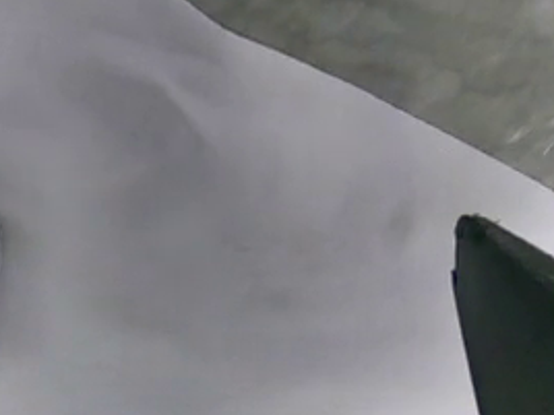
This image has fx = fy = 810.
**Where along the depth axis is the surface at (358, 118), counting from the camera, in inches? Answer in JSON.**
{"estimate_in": 6.5}

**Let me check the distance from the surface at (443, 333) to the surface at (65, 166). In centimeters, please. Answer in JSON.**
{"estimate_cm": 10.1}

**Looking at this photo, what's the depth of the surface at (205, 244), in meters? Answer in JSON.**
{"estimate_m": 0.168}

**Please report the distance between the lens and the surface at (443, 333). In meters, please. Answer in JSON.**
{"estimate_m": 0.200}

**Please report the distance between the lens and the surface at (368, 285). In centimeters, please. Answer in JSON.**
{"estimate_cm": 18.6}

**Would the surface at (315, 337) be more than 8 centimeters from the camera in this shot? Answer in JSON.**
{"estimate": true}

